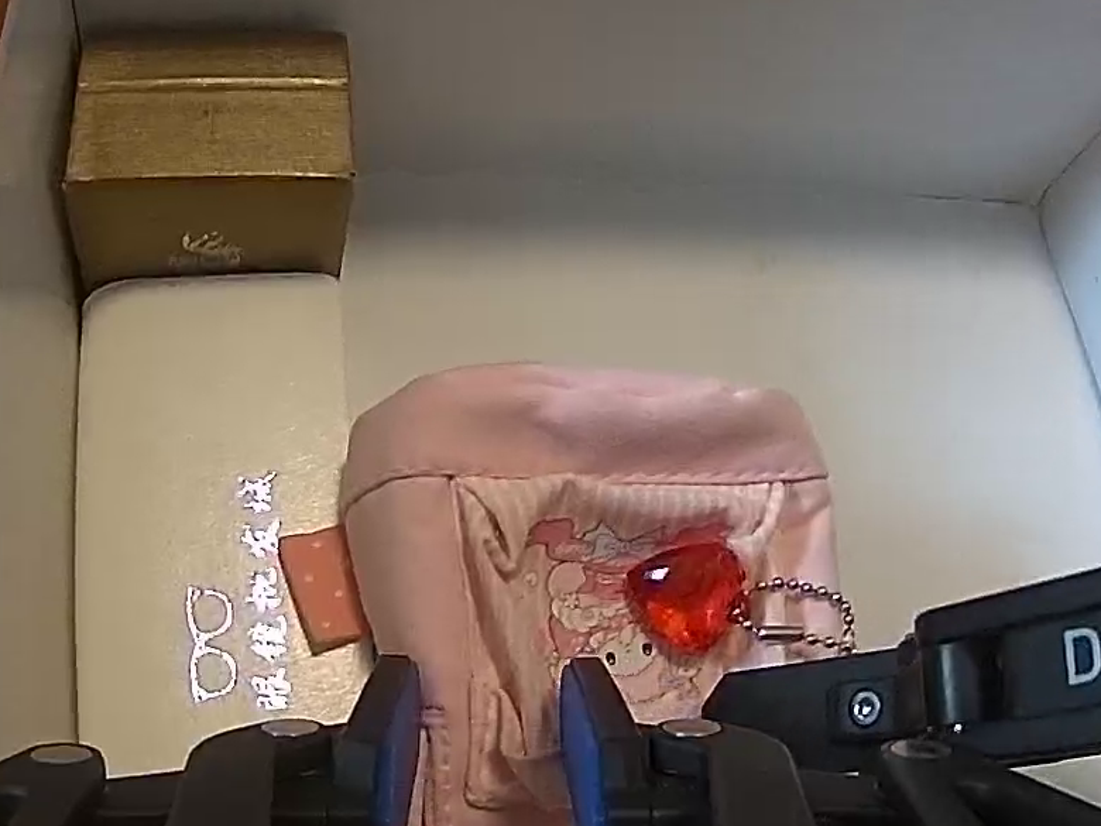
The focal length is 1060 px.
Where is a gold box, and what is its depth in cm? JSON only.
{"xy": [211, 157], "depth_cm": 20.0}
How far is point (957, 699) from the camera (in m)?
0.121
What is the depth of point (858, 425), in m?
0.273
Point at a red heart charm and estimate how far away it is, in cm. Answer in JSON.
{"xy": [689, 590], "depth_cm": 18.0}
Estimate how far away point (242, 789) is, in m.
0.089
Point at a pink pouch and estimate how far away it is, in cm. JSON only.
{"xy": [500, 494], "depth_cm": 17.8}
